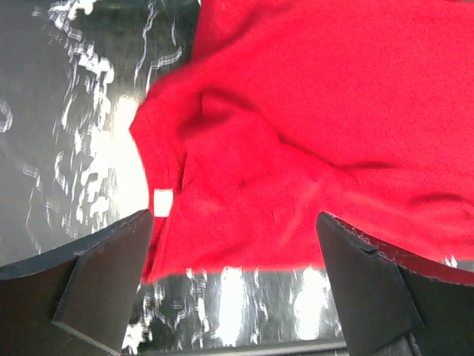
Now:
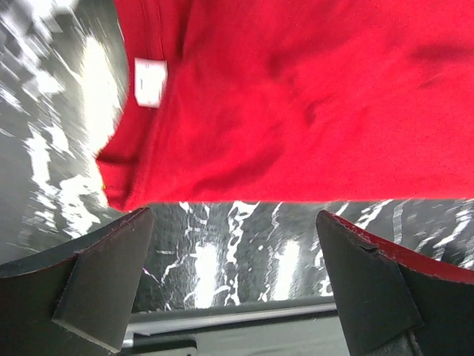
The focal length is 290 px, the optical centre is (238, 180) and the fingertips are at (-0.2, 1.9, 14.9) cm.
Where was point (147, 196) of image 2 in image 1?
[162, 270]
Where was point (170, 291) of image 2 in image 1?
[181, 335]
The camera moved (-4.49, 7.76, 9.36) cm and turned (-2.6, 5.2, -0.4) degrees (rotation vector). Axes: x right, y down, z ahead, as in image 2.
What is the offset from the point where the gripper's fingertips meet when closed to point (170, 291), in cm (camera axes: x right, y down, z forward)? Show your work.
In image 1: (181, 335)
Lens distortion: small
Without the rotation = (181, 335) rotated by (2.6, -5.2, 0.4) degrees = (154, 321)
Parallax in y = 321 − 291 = 30 px
Pixels from centre = 321 − 180 = 141 px
Depth = (focal length × move down − pixels from centre × move ahead) ÷ parallax = (290 × 7.76 − 141 × 9.36) ÷ 30 = (2250.4 − 1319.76) ÷ 30 = 930.64 ÷ 30 = 31.0 cm
Right of the camera = (x − centre x) × depth ÷ focal length = (170 − 238) × 31.0 ÷ 290 = -7.3 cm
Down from the camera = (y − centre y) × depth ÷ focal length = (291 − 180) × 31.0 ÷ 290 = 11.9 cm
Offset = (right, down, depth) − fingertips = (-7.3, 11.9, 31.0) − (-0.2, 1.9, 14.9) = (-7.1, 10.0, 16.1) cm
Is that point where the fingertips would close? no
